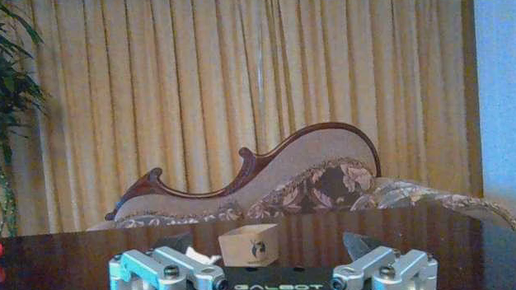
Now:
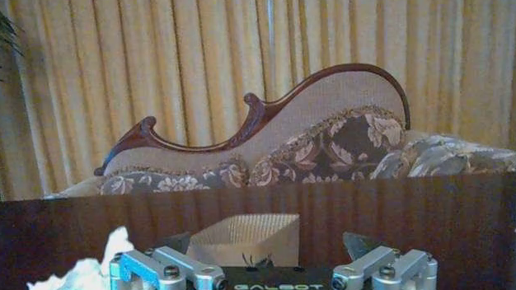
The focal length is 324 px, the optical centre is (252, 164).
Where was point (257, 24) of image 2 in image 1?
[249, 89]
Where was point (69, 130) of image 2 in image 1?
[80, 180]
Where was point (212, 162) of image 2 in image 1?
[211, 207]
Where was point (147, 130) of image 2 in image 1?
[155, 179]
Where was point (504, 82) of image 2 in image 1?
[460, 135]
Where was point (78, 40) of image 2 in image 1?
[94, 102]
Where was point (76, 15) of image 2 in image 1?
[93, 81]
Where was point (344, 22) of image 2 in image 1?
[322, 87]
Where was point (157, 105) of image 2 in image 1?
[161, 158]
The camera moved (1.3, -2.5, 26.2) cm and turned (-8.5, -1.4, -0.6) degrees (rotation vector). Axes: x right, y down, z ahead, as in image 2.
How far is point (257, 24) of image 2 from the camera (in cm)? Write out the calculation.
In image 1: (249, 89)
Lens distortion: small
With the camera's turn undone = (249, 89) rotated by (8.5, 1.4, 0.6) degrees = (258, 36)
Shift in y = 36 − 24 = 12 px
Pixels from centre = 36 − 164 = -128 px
Depth = (focal length × move down − pixels from centre × move ahead) ÷ shift = (324 × (-2.5) − (-128) × 26.2) ÷ 12 = (-810 − (-3353.6)) ÷ 12 = 2543.6 ÷ 12 = 212.0 cm
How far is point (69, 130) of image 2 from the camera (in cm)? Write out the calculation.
In image 1: (80, 180)
Lens distortion: small
With the camera's turn undone = (80, 180) rotated by (8.5, 1.4, 0.6) degrees = (89, 130)
Shift in x = 89 − 69 = 20 px
Pixels from centre = 89 − 252 = -163 px
Depth = (focal length × move right − pixels from centre × move ahead) ÷ shift = (324 × 1.3 − (-163) × 26.2) ÷ 20 = (421.2 − (-4270.6)) ÷ 20 = 4691.8 ÷ 20 = 234.6 cm
